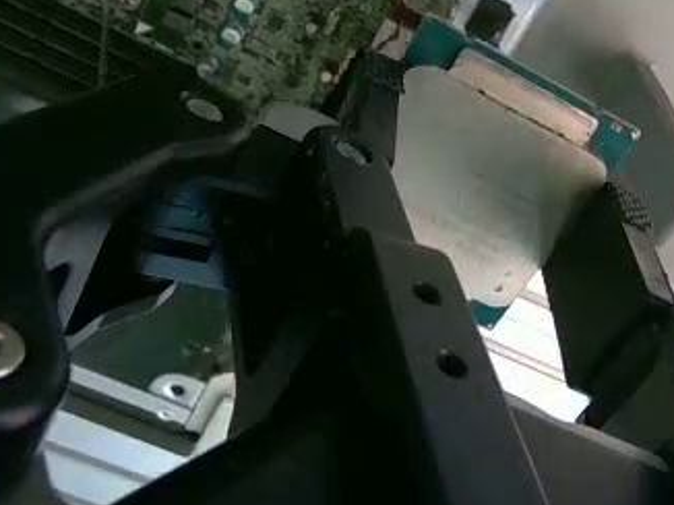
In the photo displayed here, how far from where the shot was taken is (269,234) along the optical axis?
111 mm

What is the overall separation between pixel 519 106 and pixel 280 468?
89 millimetres

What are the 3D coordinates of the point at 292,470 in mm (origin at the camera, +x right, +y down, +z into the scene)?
(-4, 19, 74)

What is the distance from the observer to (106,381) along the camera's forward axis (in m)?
0.27

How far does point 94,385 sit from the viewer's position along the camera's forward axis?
0.884 ft

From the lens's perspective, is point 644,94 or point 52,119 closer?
point 52,119

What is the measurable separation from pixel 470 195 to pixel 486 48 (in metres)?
0.03

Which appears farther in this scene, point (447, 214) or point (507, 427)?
point (447, 214)

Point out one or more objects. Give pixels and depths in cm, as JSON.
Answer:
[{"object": "cpu", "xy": [501, 150], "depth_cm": 14.5}]

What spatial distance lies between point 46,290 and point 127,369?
0.666 feet

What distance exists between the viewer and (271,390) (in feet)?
0.32

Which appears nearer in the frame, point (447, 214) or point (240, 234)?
point (240, 234)

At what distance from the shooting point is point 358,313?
85 mm

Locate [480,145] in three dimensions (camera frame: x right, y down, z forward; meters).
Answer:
(0.026, -0.019, 0.145)

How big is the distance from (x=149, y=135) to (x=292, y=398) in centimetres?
3.7

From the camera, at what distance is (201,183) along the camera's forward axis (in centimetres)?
10.4

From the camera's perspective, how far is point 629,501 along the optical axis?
84 mm

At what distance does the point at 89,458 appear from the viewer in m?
0.29
